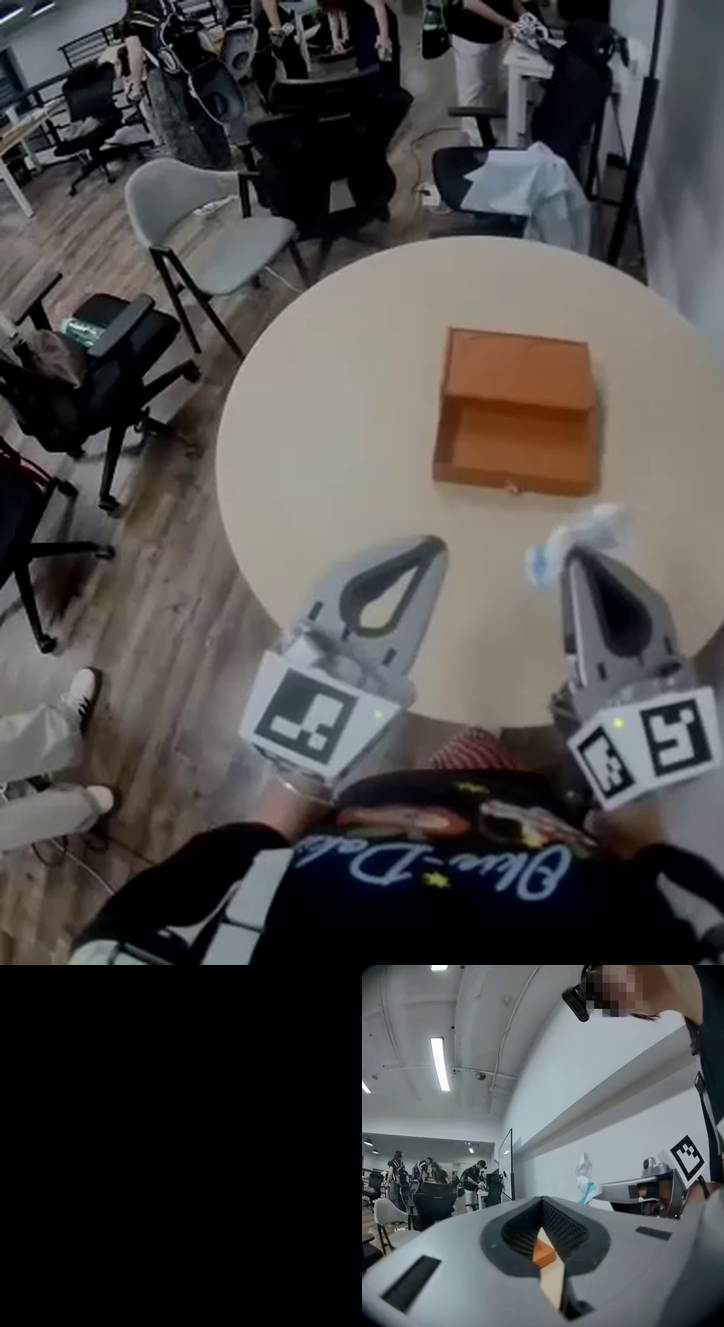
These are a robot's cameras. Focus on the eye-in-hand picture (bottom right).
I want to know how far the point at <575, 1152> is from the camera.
0.78 m

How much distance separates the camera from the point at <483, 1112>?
3.10 m

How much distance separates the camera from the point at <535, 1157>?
1.35 m

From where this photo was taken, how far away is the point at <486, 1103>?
2.84 m

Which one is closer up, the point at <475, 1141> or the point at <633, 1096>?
the point at <633, 1096>

